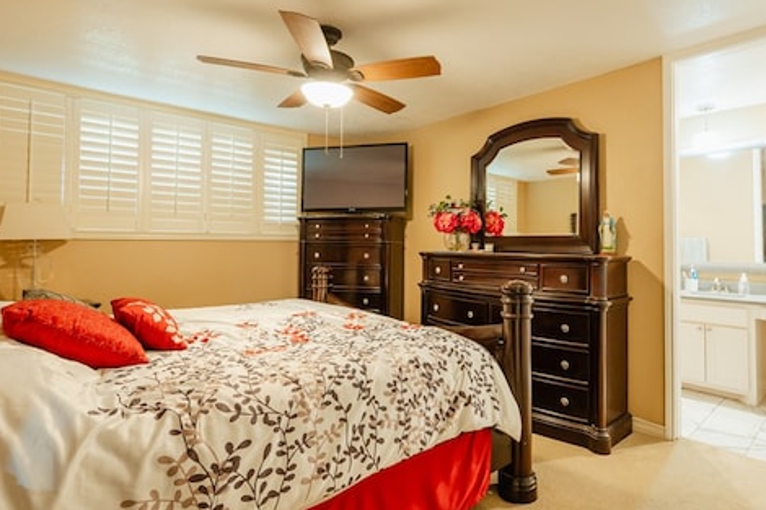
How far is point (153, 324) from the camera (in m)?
1.805
